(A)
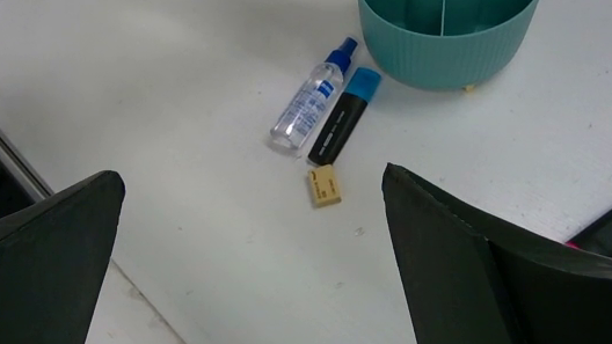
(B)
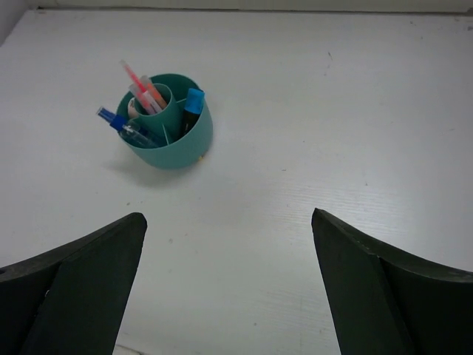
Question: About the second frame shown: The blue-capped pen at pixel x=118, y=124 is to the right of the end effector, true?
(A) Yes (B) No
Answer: (B)

